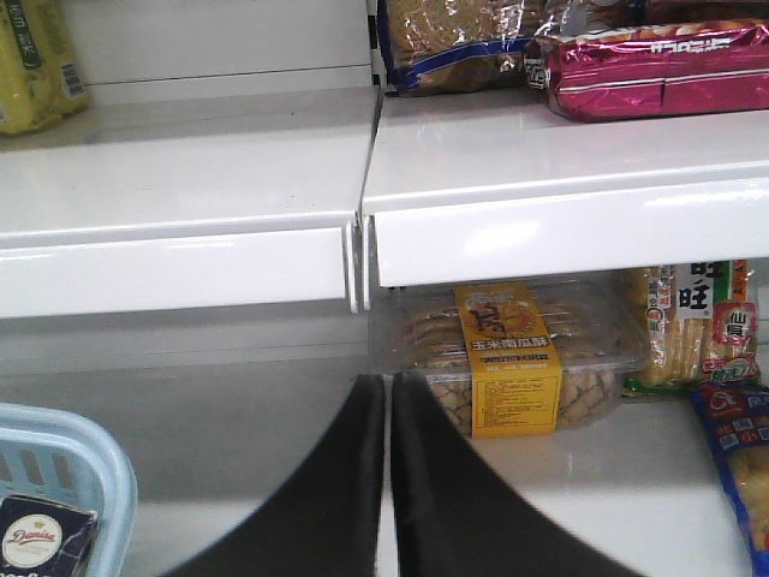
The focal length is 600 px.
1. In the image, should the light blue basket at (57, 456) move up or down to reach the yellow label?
up
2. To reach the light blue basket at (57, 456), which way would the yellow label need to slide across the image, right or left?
left
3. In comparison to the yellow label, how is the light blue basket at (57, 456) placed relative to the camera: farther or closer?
closer
